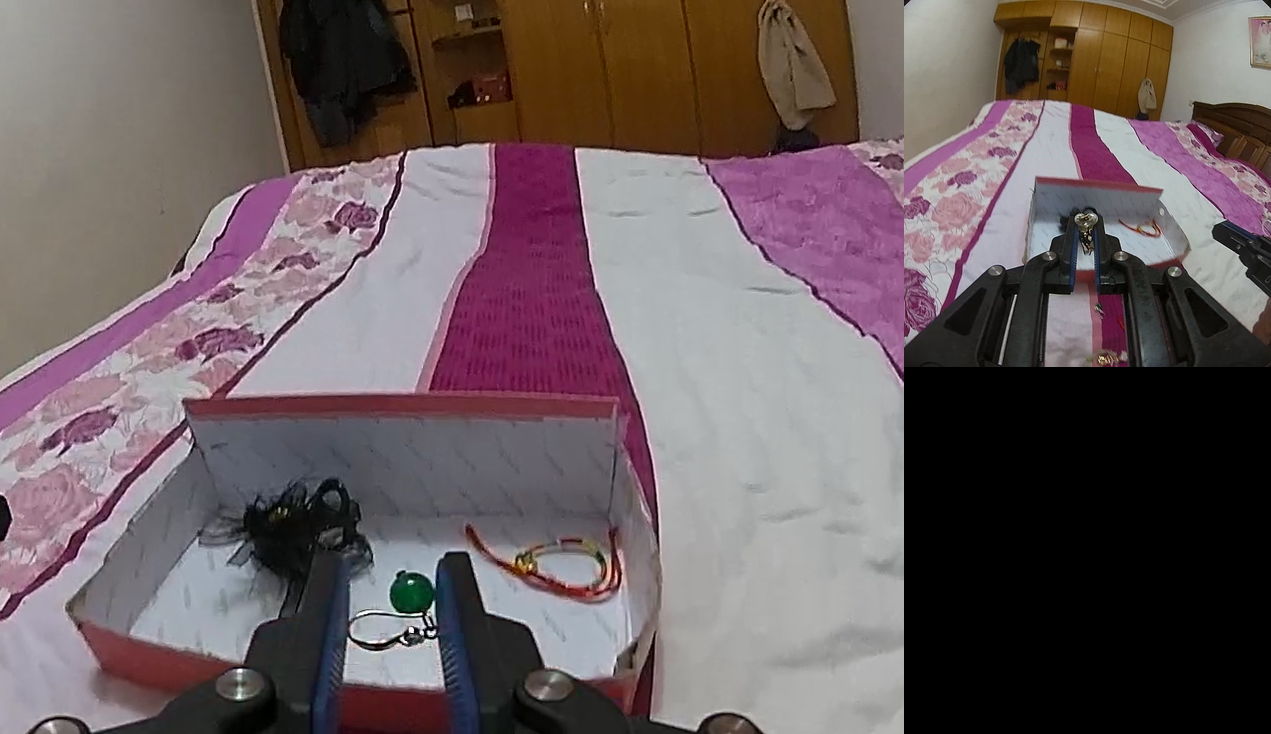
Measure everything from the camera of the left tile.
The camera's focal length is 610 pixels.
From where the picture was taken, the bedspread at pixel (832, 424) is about 39 centimeters away.
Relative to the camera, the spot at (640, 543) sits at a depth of 28 centimeters.
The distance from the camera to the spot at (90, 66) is 181 centimeters.
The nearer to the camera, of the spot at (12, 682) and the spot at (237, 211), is the spot at (12, 682).
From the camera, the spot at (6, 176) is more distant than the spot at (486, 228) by 41 centimeters.
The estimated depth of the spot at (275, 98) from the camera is 313 centimeters.
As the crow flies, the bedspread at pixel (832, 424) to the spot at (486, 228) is 79 centimeters.
